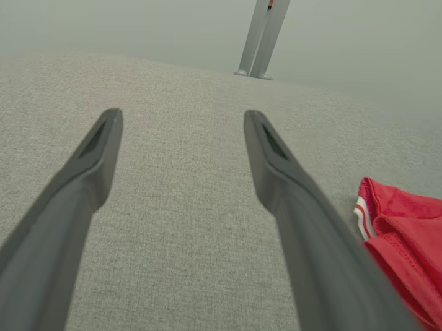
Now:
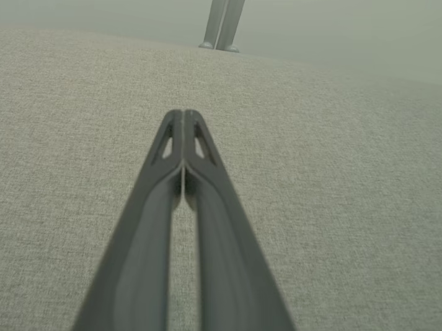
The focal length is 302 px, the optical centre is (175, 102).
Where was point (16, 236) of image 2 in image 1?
[110, 223]
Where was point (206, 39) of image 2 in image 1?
[241, 67]
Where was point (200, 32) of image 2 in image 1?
[235, 60]
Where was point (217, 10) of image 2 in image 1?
[252, 41]
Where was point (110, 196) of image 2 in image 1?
[180, 197]
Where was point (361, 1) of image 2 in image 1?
[393, 34]
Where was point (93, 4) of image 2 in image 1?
[139, 32]
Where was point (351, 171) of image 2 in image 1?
hidden
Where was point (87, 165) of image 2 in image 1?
[159, 171]
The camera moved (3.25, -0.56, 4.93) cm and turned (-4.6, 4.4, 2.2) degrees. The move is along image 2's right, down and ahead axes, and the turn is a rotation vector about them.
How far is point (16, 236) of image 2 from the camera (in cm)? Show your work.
Same point in image 1: (110, 223)
Lens distortion: small
Without the rotation = (110, 223) rotated by (4.6, -4.4, -2.2) degrees = (92, 200)
Disparity in x = 92 - 16 = 76 px
Pixels from centre = 92 - 175 = -83 px
Depth = (focal length · move right - pixels from centre · move ahead) / disparity = (302 · 3.25 - (-83) · 4.93) / 76 = (981.5 - (-409.19)) / 76 = 1390.69 / 76 = 18.3 cm
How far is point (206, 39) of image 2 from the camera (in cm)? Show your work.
Same point in image 1: (241, 67)
Lens distortion: small
Without the rotation = (241, 67) rotated by (4.6, -4.4, -2.2) degrees = (216, 41)
Disparity in x = 216 - 206 = 10 px
Pixels from centre = 216 - 175 = 41 px
Depth = (focal length · move right - pixels from centre · move ahead) / disparity = (302 · 3.25 - 41 · 4.93) / 10 = (981.5 - 202.13) / 10 = 779.37 / 10 = 77.9 cm
